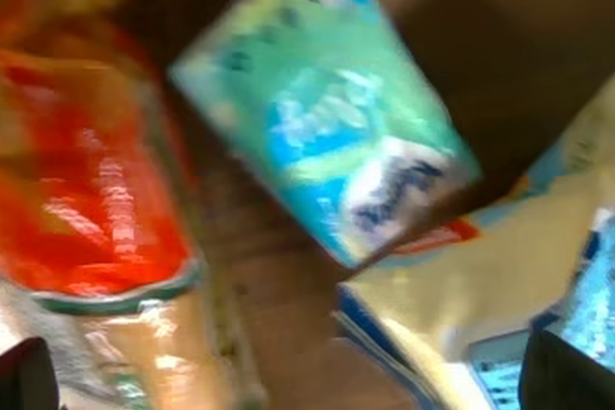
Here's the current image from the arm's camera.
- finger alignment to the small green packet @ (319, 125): right 7 millimetres, then up 13 millimetres
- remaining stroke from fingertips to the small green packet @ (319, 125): 67 millimetres
